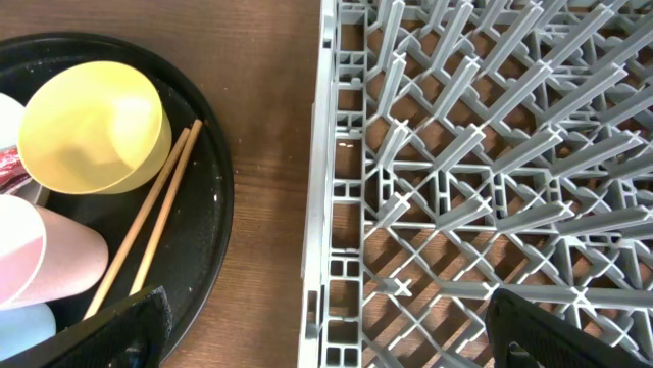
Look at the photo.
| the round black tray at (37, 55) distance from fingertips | 0.423m. |
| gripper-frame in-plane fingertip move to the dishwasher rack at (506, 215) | Right 0.158m, then down 0.073m. |
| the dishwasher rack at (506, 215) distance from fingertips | 0.250m. |
